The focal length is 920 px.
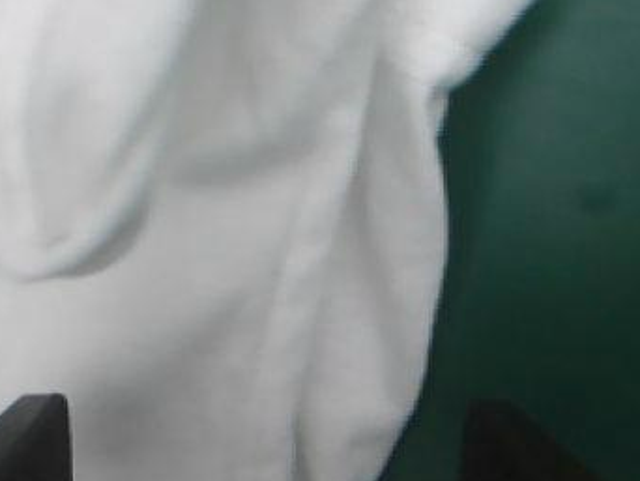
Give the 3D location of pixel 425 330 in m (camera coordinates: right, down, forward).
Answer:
(0.015, 0.013, 0.136)

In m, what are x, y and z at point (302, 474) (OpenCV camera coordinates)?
(-0.003, 0.037, 0.146)

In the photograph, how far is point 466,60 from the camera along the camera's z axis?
132 millimetres

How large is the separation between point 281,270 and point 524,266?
37 mm

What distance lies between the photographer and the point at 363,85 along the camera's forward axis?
136 millimetres

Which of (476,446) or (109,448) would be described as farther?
(109,448)

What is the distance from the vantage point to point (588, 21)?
0.441 ft

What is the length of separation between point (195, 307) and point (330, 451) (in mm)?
31

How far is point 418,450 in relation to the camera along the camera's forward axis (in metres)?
0.15

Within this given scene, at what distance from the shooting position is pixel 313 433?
0.473 ft

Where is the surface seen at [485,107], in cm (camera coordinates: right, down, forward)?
(2.5, -2.0, 14.1)

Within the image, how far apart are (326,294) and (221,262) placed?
0.056 ft

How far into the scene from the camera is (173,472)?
15.3 cm

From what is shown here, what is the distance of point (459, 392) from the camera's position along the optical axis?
0.488 ft

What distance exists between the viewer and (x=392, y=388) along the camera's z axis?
0.458ft

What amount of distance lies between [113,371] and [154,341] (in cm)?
1.0

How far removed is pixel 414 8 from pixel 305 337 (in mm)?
51

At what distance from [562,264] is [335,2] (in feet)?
0.17

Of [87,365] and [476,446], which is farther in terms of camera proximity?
[87,365]

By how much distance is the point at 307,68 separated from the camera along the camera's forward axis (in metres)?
0.14
